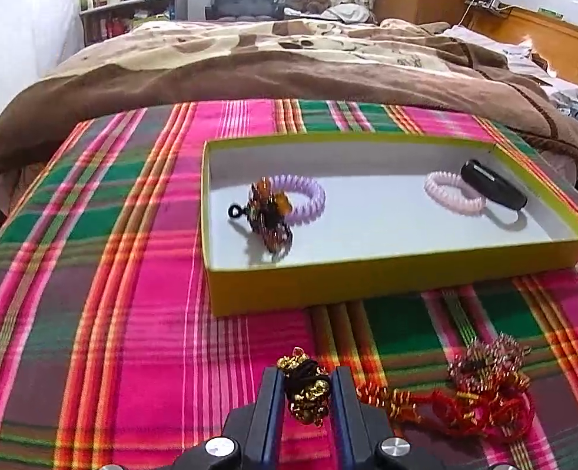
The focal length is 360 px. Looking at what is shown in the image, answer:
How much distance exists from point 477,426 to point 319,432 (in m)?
0.07

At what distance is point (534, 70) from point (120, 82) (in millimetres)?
1576

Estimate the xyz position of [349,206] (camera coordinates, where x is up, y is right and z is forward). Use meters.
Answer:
(0.021, 0.044, 0.261)

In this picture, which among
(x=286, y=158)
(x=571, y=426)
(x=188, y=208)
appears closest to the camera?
(x=571, y=426)

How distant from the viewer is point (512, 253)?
7.59 inches

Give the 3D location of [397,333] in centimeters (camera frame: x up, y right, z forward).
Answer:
(-5.1, 5.6, 17.8)

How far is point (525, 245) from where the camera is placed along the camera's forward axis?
19.0 cm

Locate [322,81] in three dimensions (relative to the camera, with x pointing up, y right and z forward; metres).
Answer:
(0.343, 0.069, 0.752)

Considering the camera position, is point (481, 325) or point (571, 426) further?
point (481, 325)

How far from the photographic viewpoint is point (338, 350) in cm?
16.9

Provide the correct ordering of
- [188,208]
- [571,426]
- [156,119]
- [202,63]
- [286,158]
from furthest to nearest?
[202,63] → [156,119] → [286,158] → [188,208] → [571,426]

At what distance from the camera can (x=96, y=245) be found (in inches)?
8.77

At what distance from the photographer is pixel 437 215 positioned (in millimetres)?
260

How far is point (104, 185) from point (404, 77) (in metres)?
0.81

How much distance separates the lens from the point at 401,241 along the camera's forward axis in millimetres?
233

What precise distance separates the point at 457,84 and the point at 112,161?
0.89m

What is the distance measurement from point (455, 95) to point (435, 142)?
616 mm

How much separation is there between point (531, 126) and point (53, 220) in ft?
3.34

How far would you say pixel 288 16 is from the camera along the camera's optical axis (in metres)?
2.22

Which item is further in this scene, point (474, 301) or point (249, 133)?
point (249, 133)

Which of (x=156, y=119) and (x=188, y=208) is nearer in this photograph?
(x=188, y=208)

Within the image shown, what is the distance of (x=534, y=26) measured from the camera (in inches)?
53.54

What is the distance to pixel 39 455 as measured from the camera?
0.11m
